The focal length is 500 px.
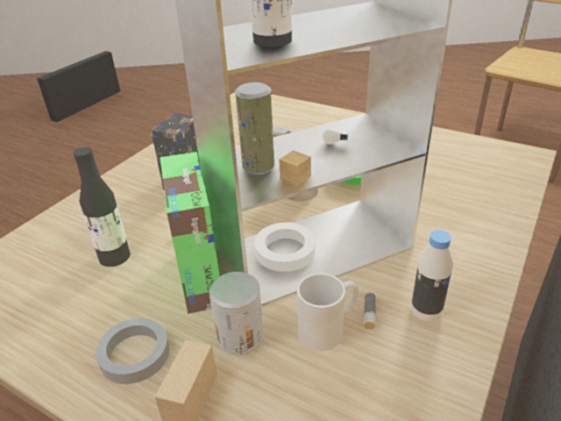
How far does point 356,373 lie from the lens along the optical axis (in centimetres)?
72.7

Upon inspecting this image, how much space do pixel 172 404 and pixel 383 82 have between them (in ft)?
2.028

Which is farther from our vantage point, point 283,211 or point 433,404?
point 283,211

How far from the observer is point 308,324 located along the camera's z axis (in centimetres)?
73.7

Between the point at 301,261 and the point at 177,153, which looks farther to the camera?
the point at 177,153

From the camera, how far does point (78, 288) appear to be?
2.927ft

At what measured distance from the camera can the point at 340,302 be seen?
28.24 inches

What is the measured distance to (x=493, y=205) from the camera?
1.051 metres

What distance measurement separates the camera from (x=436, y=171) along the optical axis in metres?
1.169

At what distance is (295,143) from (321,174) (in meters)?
0.111

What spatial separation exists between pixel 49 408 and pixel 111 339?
0.402 ft

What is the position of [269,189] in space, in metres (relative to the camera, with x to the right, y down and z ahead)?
(-0.017, -0.032, 0.753)

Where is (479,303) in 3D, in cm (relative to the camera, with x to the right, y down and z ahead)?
(33.2, 15.5, 82.8)

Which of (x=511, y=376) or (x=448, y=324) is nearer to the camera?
(x=448, y=324)

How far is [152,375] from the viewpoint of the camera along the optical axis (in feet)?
2.415

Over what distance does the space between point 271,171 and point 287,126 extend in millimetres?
619

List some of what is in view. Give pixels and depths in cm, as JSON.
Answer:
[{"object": "bottle", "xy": [101, 212], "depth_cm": 86.6}, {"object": "can", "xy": [255, 127], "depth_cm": 73.5}]

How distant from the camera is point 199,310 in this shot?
834mm
